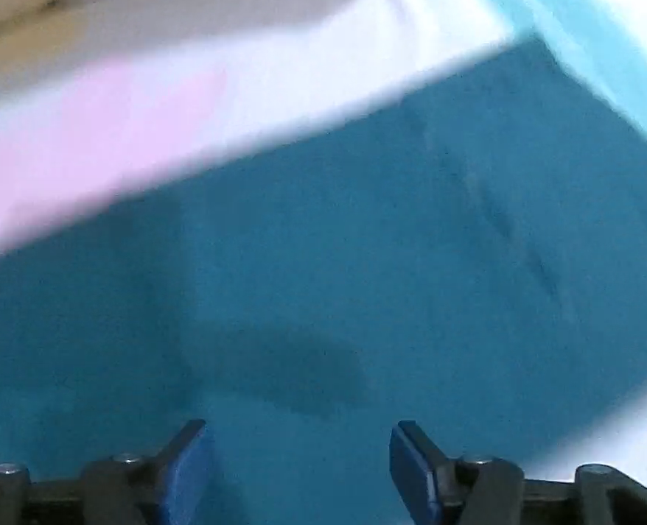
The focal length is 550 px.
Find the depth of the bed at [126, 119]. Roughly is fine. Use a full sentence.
The camera is separated from the bed at [126, 119] by 13 in.
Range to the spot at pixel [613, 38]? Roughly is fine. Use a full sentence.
From where the picture was taken, the spot at pixel [613, 38] is about 14 in away.
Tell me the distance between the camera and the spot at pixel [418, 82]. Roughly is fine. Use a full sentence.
The z-distance from the camera to the spot at pixel [418, 82] is 13 in.
